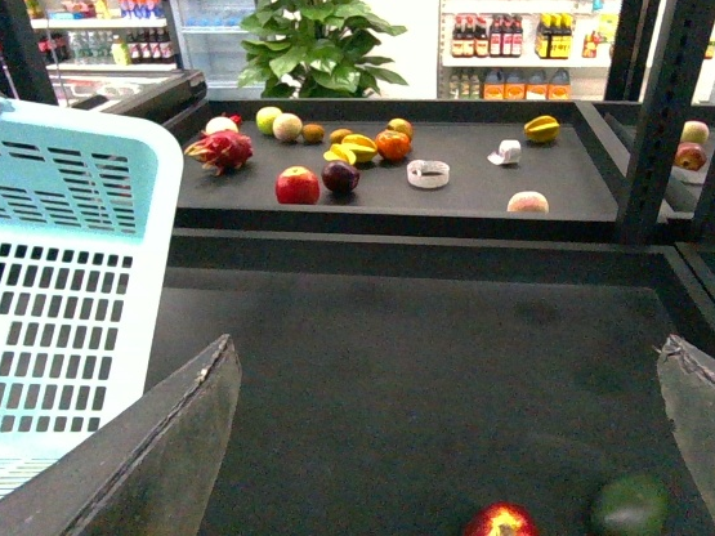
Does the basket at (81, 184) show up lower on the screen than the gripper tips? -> No.
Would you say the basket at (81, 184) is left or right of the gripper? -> left
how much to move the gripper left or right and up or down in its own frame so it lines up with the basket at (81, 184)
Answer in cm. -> 26.7 cm to the left / 10.5 cm down.
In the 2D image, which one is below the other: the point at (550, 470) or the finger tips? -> The point at (550, 470).
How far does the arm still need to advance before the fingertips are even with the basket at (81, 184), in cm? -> About 30.4 cm.
